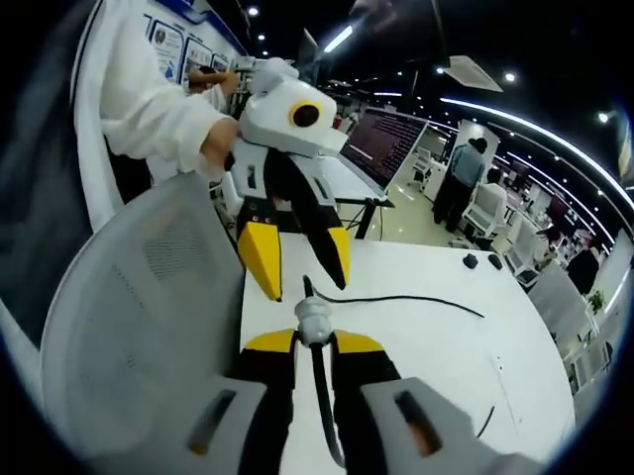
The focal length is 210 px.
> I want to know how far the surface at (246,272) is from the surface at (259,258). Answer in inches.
approx. 13 inches
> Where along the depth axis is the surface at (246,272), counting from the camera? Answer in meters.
approx. 0.43 meters
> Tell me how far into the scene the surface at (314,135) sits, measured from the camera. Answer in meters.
approx. 0.17 meters
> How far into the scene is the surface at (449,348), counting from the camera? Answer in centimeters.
approx. 35 centimeters
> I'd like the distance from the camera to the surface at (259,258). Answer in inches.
approx. 5 inches
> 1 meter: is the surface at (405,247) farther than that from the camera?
nope
